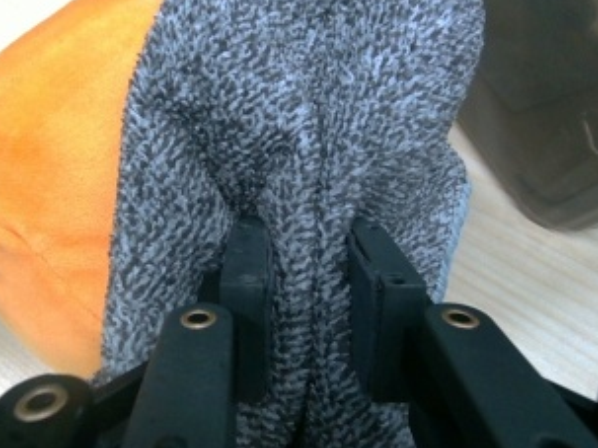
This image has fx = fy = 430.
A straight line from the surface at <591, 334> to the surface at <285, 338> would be 7 in long.
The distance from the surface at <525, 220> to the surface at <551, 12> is 6 in.
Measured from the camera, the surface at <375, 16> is 4 in away.
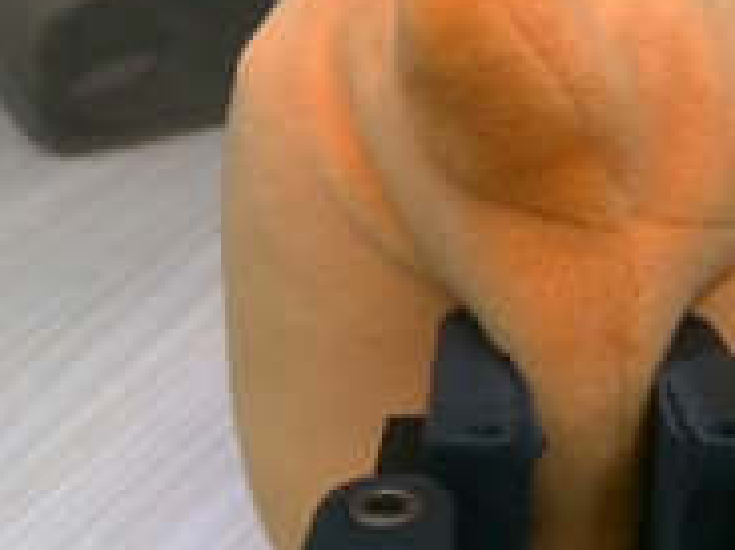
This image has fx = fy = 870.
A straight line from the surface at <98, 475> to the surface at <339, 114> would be 7 in long.
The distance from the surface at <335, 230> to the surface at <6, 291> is 9 in.
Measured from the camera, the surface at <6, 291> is 11 in away.
